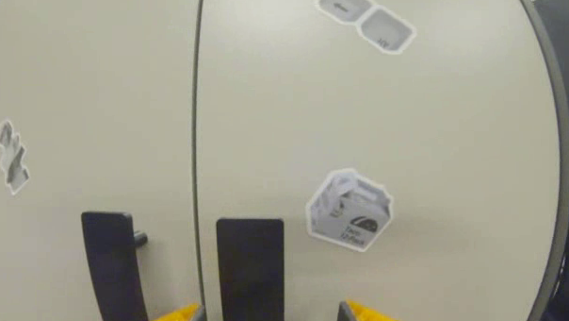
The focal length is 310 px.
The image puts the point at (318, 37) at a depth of seventeen centimetres.
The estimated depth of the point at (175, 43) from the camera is seventeen centimetres.
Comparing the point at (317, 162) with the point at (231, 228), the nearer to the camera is the point at (231, 228).
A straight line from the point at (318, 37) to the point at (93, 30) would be sixteen centimetres long.
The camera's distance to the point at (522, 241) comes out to sixteen centimetres.
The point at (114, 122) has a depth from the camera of seventeen centimetres.
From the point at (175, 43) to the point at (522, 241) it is twenty-eight centimetres.
